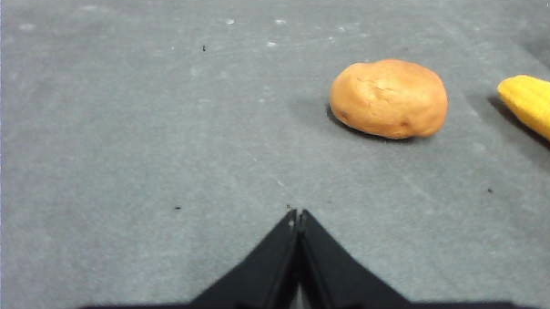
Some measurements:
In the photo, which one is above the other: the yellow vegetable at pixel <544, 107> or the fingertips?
The yellow vegetable at pixel <544, 107>

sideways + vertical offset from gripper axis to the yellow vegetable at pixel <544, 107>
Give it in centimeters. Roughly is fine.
Right by 20 centimeters, then down by 2 centimeters

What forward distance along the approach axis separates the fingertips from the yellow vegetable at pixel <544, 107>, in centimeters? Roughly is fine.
21 centimeters

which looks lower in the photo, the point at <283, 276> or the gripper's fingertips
The point at <283, 276>

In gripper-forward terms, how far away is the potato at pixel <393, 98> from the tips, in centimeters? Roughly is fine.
18 centimeters

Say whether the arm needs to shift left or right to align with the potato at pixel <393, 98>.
Right

